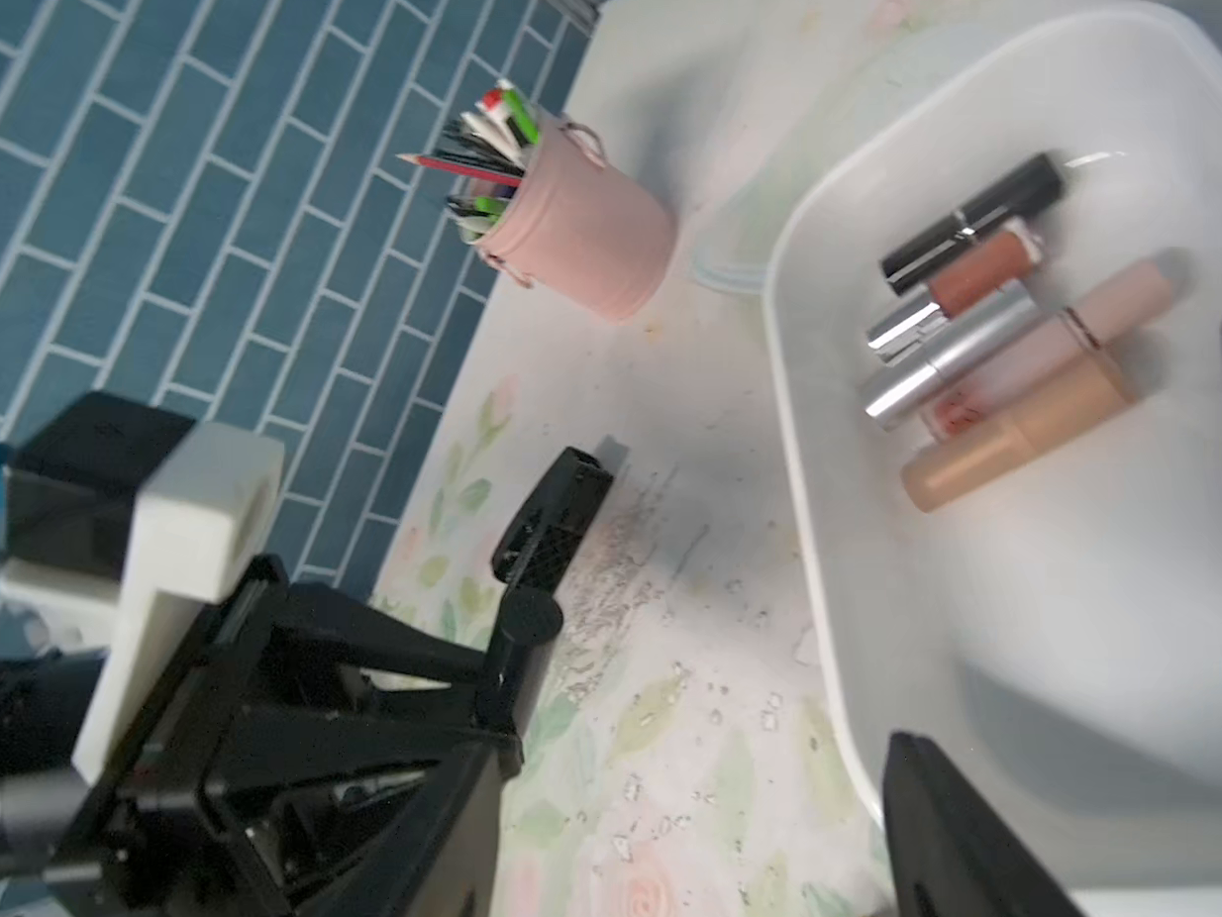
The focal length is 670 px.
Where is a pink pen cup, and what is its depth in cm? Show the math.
Pixel: (581, 235)
Edges: (520, 187), (664, 271)
Apparent size = sqrt((664 - 520)^2 + (271 - 187)^2) = 167 px
True size ≈ 11.4 cm
Depth = focal length * true size / apparent size = 670 * 11.4 / 167 = 45.7 cm
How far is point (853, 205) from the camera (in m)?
0.30
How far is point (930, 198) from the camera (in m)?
0.29
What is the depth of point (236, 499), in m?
0.15
